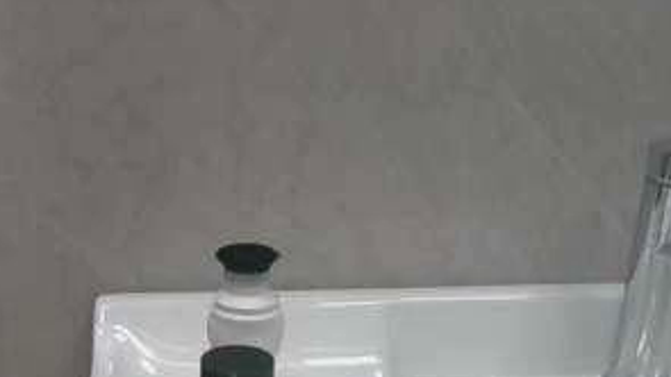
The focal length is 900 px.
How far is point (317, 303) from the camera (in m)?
0.66
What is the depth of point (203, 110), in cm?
63.7
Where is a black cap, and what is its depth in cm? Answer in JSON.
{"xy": [233, 371], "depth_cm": 40.6}
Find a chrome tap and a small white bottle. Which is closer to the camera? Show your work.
Chrome tap: pixel (669, 253), depth ~ 60.2 cm
Small white bottle: pixel (244, 319), depth ~ 49.4 cm
Depths: 49.4 < 60.2
Answer: small white bottle
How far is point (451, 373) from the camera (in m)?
0.67
